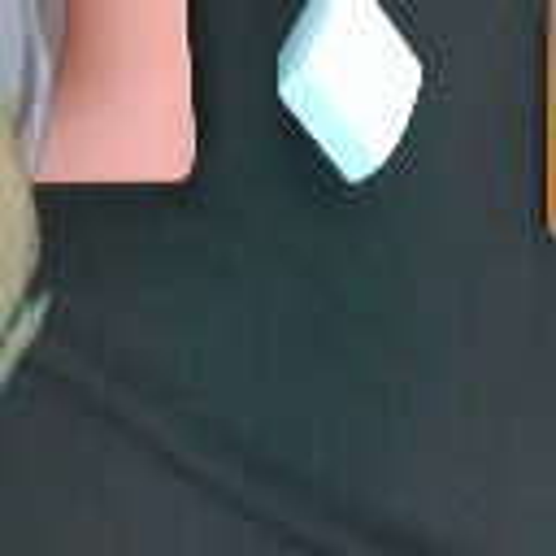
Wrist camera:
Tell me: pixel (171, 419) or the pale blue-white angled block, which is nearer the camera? pale blue-white angled block
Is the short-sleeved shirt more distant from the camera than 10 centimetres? Not in this picture
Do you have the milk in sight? No
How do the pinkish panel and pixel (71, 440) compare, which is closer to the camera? pinkish panel
